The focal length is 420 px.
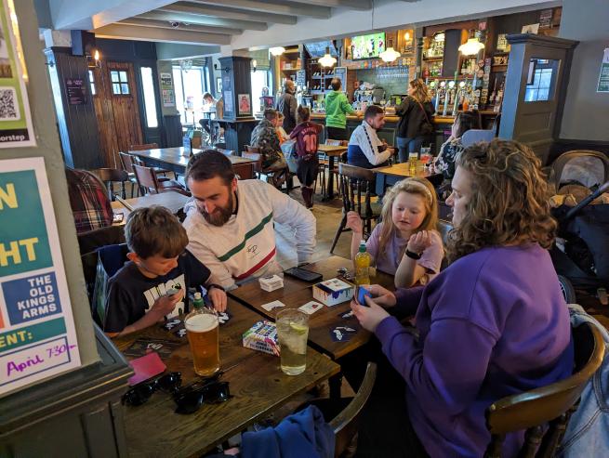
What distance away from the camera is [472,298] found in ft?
3.39

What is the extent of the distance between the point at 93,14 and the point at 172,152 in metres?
1.95

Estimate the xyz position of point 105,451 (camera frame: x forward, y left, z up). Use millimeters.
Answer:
(761, 364, -407)

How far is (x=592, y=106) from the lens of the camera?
4.32 m

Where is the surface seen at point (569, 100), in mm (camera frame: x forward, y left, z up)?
(4469, -2848, 1379)

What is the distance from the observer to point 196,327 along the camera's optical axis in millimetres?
1201

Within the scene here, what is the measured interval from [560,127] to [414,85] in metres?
2.64

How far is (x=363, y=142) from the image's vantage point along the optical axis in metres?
5.07

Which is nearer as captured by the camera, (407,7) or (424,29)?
(407,7)

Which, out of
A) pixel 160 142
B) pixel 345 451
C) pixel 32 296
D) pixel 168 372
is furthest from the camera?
pixel 160 142

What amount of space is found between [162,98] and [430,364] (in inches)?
412

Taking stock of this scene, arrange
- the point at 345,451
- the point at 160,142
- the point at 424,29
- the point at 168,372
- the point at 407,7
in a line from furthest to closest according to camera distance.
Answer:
the point at 160,142, the point at 424,29, the point at 407,7, the point at 168,372, the point at 345,451

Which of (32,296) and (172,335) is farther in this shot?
(172,335)

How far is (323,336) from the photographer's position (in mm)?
1419

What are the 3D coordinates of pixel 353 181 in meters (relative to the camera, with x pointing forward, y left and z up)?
(4.84, -0.57, 0.55)

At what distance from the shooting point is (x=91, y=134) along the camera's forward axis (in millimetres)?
7008

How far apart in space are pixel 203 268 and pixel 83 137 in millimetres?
6325

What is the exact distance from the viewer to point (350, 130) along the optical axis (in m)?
8.95

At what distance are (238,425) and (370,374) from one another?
0.35 m

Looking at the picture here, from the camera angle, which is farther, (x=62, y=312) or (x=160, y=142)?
(x=160, y=142)

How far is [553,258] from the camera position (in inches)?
108

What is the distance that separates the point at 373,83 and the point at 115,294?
926 cm

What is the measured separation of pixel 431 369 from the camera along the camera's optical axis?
1100mm
